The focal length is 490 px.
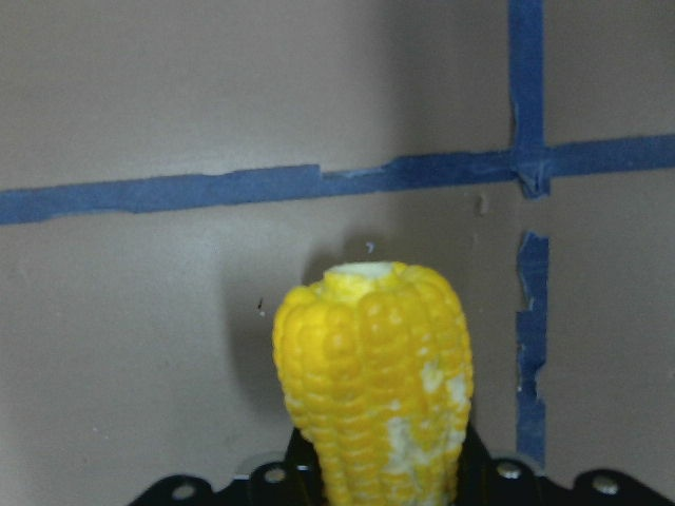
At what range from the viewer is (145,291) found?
0.164 metres

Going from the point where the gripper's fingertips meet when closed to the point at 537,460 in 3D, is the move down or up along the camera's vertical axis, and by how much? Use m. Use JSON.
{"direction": "down", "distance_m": 0.020}

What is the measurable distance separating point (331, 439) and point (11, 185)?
5.02 inches

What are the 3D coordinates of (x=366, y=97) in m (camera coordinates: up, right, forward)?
(0.048, 0.008, 0.152)

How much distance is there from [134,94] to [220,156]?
3.2cm

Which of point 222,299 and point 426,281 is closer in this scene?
point 426,281

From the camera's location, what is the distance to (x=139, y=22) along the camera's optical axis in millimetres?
145

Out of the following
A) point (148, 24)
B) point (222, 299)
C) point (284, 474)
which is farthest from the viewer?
point (222, 299)

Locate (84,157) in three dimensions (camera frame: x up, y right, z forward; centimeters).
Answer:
(3.0, -8.1, 15.3)

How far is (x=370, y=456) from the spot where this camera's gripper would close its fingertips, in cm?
3.7

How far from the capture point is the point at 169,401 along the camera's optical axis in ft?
0.568

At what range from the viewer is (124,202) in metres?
0.157

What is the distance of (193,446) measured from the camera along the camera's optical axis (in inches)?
6.98

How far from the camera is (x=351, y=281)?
0.419ft

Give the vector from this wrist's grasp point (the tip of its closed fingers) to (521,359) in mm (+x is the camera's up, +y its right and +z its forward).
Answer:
(20, 52, 13)

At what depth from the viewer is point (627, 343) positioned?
0.568ft

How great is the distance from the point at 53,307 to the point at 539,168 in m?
0.168

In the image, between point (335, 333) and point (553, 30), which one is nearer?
point (335, 333)

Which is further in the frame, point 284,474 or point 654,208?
point 654,208

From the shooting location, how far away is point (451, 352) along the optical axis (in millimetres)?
125

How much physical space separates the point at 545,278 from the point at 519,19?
8.4 cm

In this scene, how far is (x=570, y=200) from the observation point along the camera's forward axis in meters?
0.161

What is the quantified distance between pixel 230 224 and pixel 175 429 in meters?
0.079

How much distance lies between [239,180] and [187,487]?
9.0cm

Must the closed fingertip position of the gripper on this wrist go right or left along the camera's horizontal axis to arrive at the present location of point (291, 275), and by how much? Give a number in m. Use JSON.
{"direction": "left", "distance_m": 0.029}

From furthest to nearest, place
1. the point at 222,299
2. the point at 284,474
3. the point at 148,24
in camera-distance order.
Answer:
the point at 222,299 > the point at 148,24 > the point at 284,474

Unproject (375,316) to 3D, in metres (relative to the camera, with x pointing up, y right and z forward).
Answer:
(-0.016, 0.008, 0.120)
